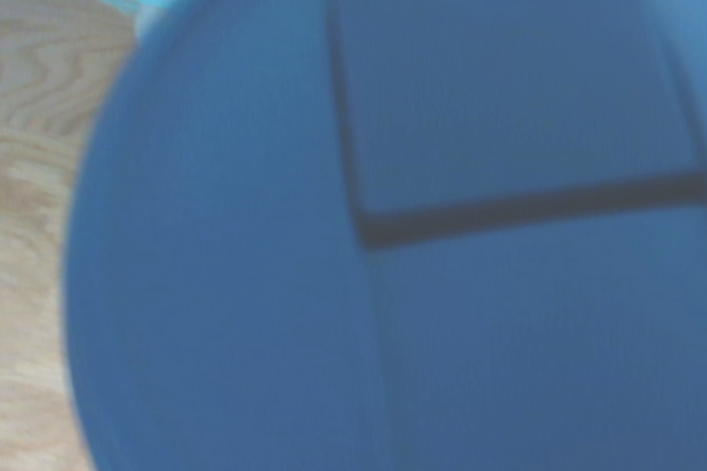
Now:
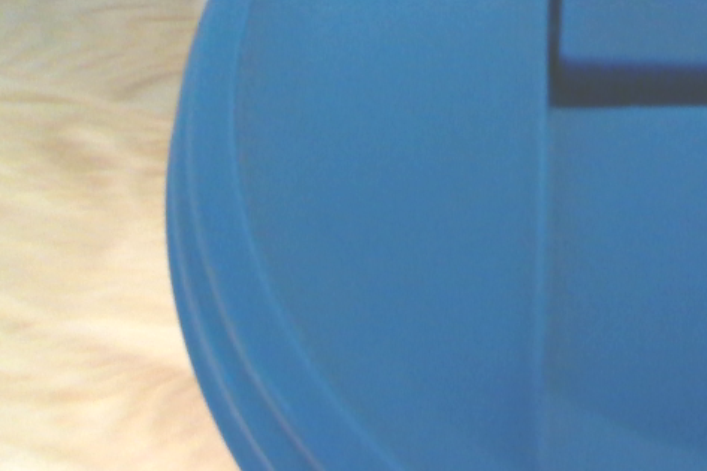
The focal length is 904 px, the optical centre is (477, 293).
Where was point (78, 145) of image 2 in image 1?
[16, 185]
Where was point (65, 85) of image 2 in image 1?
[3, 124]
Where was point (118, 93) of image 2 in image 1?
[58, 129]
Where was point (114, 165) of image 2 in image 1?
[53, 203]
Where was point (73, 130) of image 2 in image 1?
[12, 169]
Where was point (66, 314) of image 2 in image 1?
[2, 362]
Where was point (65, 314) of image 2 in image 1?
[0, 362]
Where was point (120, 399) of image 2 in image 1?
[57, 450]
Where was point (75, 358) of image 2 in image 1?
[11, 407]
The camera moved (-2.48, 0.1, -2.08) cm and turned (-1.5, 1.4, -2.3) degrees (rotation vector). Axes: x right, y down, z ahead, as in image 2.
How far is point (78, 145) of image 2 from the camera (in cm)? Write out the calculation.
Match in image 1: (16, 185)
Lens distortion: small
With the camera's turn undone = (16, 185) rotated by (1.5, -1.4, 2.3) degrees = (-9, 140)
Shift in x = -9 - 78 = -87 px
Pixels from centre = -9 - 477 = -486 px
Depth = (focal length * move right - pixels from centre * move ahead) / shift = (904 * (-2.48) - (-486) * (-2.08)) / (-87) = (-2241.92 - 1010.88) / (-87) = -3252.8 / (-87) = 37.4 cm
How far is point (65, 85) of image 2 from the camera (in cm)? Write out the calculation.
Match in image 1: (3, 124)
Lens distortion: small
With the camera's turn undone = (3, 124) rotated by (1.5, -1.4, 2.3) degrees = (-20, 77)
Shift in x = -20 - 65 = -85 px
Pixels from centre = -20 - 477 = -497 px
Depth = (focal length * move right - pixels from centre * move ahead) / shift = (904 * (-2.48) - (-497) * (-2.08)) / (-85) = (-2241.92 - 1033.76) / (-85) = -3275.68 / (-85) = 38.5 cm
